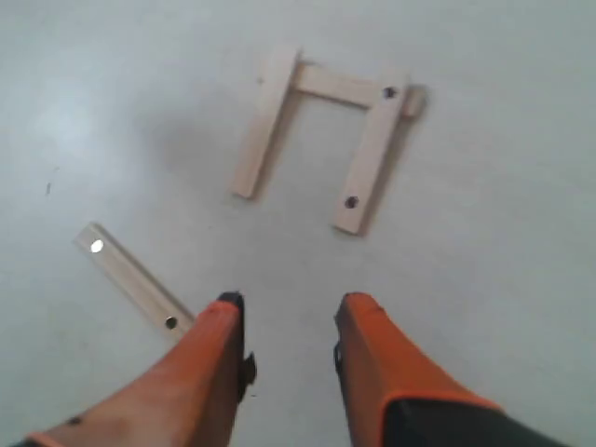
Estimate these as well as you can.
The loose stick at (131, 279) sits 12.0 in from the camera.
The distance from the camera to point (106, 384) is 11.6 in.
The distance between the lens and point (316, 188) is 11.6 in.
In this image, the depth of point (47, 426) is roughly 11.7 in.
